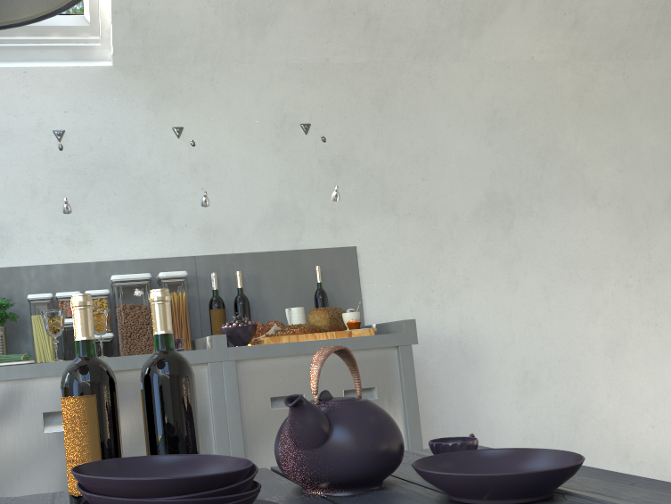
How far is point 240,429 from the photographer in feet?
9.36

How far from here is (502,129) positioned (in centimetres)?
406

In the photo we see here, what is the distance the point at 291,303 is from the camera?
3.57 m

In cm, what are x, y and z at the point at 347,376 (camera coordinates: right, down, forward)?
(4, 49, 304)

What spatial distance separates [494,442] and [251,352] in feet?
4.86

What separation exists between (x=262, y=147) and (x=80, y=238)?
94 cm

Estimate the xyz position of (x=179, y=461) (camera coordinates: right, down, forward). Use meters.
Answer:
(-0.22, 0.29, 1.05)

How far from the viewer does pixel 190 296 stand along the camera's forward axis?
342 centimetres

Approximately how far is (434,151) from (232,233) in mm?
1095

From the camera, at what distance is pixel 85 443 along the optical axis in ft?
3.78

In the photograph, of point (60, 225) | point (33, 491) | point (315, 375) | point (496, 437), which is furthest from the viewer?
point (496, 437)

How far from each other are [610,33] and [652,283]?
127 centimetres

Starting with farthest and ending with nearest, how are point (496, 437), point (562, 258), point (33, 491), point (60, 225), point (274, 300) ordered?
point (562, 258)
point (496, 437)
point (274, 300)
point (60, 225)
point (33, 491)

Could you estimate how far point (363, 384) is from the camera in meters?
3.06

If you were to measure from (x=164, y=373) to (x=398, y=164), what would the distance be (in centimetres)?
277

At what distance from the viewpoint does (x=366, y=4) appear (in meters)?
3.69

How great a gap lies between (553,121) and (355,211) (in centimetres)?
117

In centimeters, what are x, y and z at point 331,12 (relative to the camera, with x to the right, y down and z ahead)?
(-1, -108, 365)

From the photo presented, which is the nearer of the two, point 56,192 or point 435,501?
point 435,501

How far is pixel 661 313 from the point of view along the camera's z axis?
4.19 meters

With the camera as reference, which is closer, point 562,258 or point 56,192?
point 56,192

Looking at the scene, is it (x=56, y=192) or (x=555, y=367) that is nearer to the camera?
(x=56, y=192)

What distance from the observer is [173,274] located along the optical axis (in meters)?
3.28
